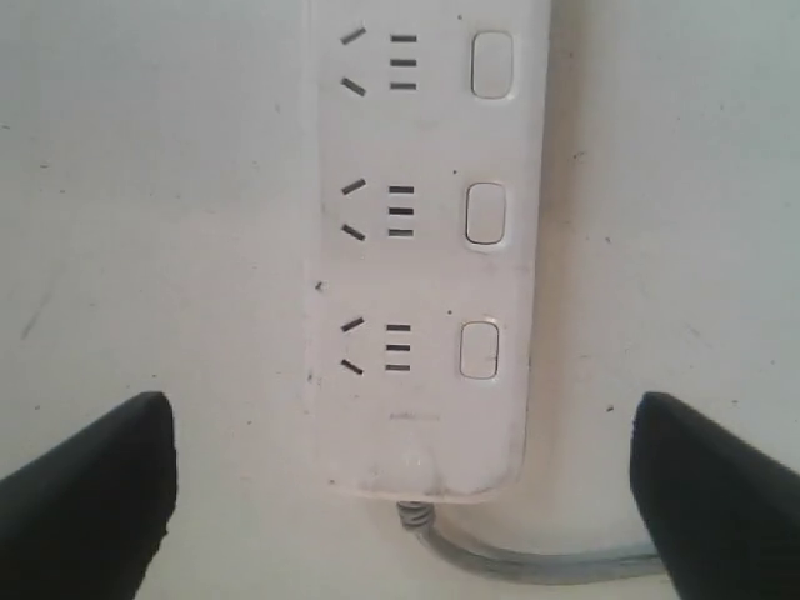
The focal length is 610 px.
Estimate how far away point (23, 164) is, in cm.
21.6
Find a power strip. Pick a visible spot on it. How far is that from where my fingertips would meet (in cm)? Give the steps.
Where the fingertips would meet: pixel (406, 436), depth ≈ 12.0 cm
Power strip: pixel (425, 414), depth ≈ 18.7 cm
Ahead = object depth - fingertip depth = 18.7 - 12.0 = 6.7 cm
Right of the fingertips ≈ 0.7 cm
Down from the fingertips ≈ 1.1 cm
Straight-line distance = sqrt(ahead^2 + right^2 + down^2) = sqrt(6.7^2 + 0.7^2 + 1.1^2) = 6.8 cm
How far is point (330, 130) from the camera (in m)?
0.180
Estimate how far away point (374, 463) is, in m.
0.190
